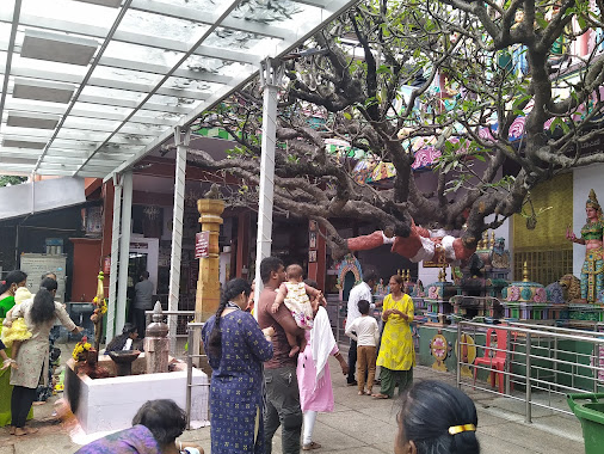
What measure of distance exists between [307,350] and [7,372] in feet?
11.1

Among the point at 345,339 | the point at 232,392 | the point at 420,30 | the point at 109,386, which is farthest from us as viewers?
the point at 345,339

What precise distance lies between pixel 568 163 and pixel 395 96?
3.21 m

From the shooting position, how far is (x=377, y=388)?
25.7ft

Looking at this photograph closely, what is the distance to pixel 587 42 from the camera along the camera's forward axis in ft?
31.8

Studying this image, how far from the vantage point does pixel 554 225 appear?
36.3 ft

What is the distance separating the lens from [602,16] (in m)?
5.13

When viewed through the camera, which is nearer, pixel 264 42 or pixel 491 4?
pixel 491 4

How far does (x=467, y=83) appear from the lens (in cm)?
789

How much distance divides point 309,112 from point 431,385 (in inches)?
461

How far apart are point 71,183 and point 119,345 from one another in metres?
8.61

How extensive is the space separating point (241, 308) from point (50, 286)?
3614 mm

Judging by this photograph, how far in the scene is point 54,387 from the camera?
7.84m

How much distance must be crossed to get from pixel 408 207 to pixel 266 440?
15.2 feet

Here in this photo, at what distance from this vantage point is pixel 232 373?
360 centimetres

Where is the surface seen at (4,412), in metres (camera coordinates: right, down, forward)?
(-3.17, 1.98, 6.10)

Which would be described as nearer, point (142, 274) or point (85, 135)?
point (85, 135)

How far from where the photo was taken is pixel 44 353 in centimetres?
593

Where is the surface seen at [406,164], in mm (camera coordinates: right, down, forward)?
(1442, -863, 7627)

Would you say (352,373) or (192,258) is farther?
(192,258)

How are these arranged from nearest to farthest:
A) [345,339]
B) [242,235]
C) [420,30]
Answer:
[420,30] → [345,339] → [242,235]

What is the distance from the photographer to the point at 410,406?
5.20 ft

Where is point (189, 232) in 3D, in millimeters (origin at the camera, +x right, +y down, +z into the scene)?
(-3606, 176, 18121)
